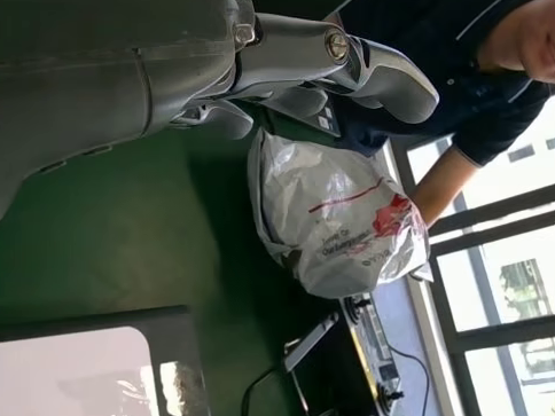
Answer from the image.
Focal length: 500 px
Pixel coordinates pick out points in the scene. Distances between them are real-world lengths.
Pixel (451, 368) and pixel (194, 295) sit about 289 cm from each other.
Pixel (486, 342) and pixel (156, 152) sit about 288 cm from each other.
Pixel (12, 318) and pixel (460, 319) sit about 305 cm from each other.
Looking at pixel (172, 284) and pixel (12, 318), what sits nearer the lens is pixel (12, 318).
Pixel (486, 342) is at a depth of 284 cm.
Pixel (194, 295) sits 42 cm from the camera.
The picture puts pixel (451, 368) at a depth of 292 cm.
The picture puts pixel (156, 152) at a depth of 45 cm.
